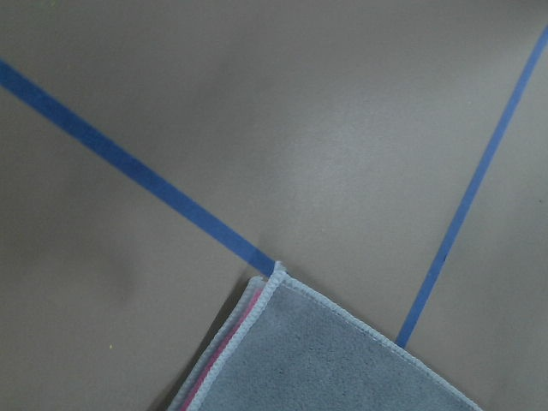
### Give the depth of the spot at <158, 381> relative to the camera.
around 20.7 cm

### Give the depth of the spot at <58, 63> relative to the camera.
around 19.3 cm

### Give the depth of the spot at <195, 248> relative to the camera.
around 21.7 cm

### Give the depth of the spot at <243, 46> relative to the camera.
around 23.3 cm

### Give the depth of the spot at <294, 41> relative to the camera.
around 24.7 cm

### Give the depth of the spot at <28, 51> relative to the camera.
around 18.8 cm

### Please report the distance between the lens and the spot at <390, 150>.
around 27.6 cm

